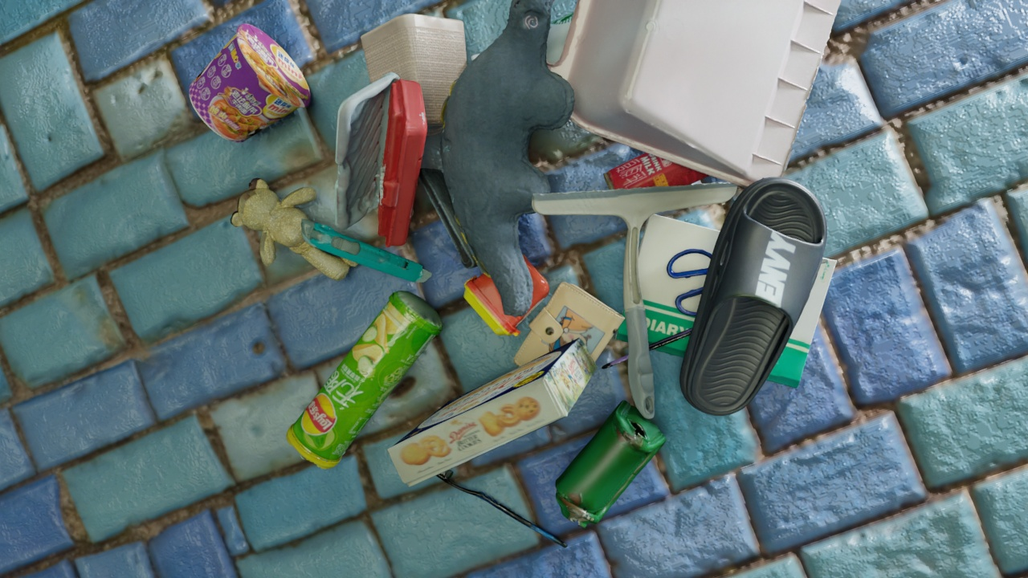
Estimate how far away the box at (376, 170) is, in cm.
77.9
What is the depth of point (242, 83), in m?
0.80
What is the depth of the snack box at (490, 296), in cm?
82.0
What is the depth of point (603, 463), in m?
0.76
